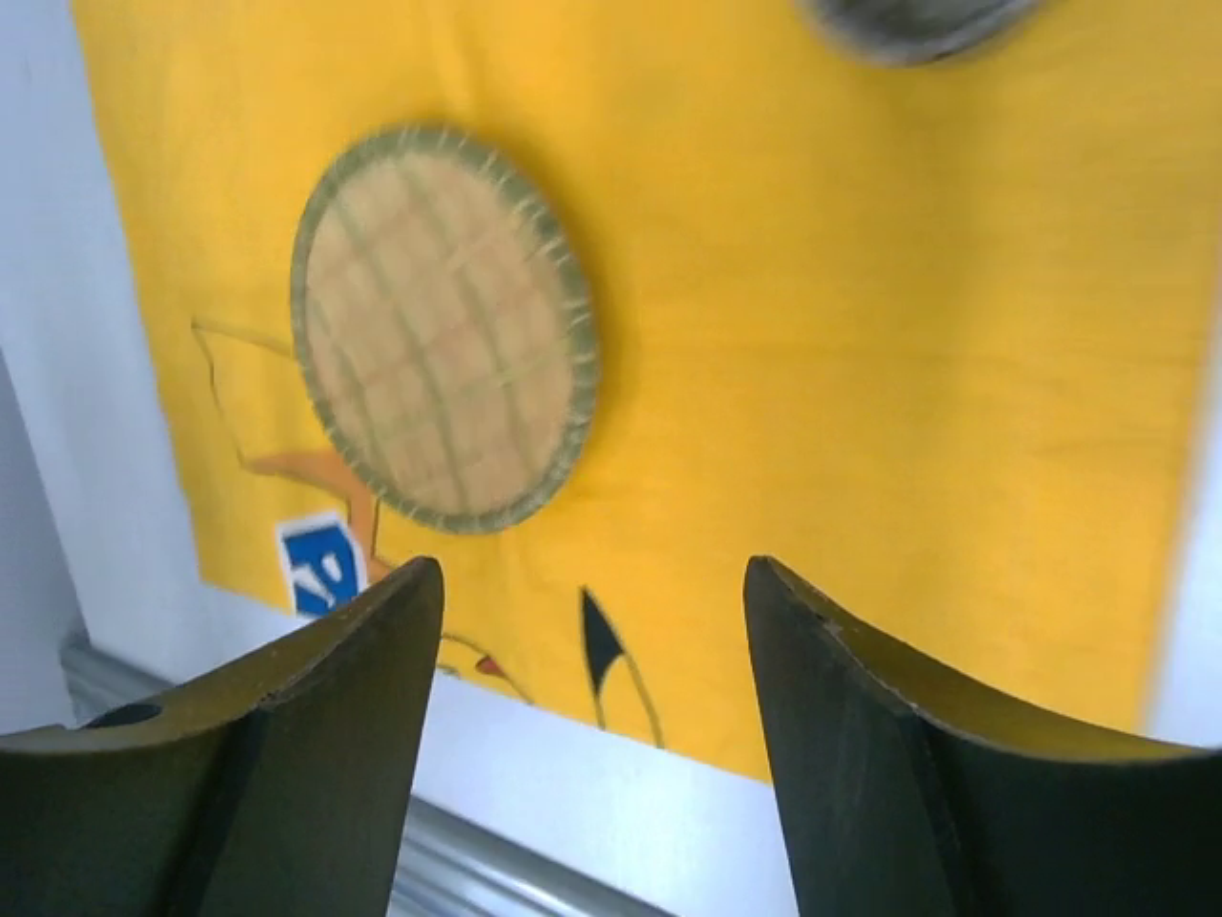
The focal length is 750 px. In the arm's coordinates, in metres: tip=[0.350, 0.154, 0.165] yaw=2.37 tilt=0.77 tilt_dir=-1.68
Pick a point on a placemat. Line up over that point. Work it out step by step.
Placemat: at (860, 383)
Spot straight below the gripper: (804, 423)
Error right in the picture: about 0.019 m
Error up in the picture: about 0.017 m
Picture right, in the arm's axes = (cos(yaw), sin(yaw)) = (cos(2.37), sin(2.37)) = (-0.717, 0.697)
Picture up, in the arm's axes = (-sin(yaw), cos(yaw)) = (-0.697, -0.717)
Move = error right * picture right + error up * picture up = 0.019 * (-0.717, 0.697) + 0.017 * (-0.697, -0.717) = (-0.025, 0.001) m
Target = tip + move = (0.350, 0.154) + (-0.025, 0.001) = (0.325, 0.155) m
Length of the move = sqrt((-0.025)^2 + 0.001^2) = 0.025 m
Already lined up (within 0.02 m)? 0.025 >= 0.02, so no
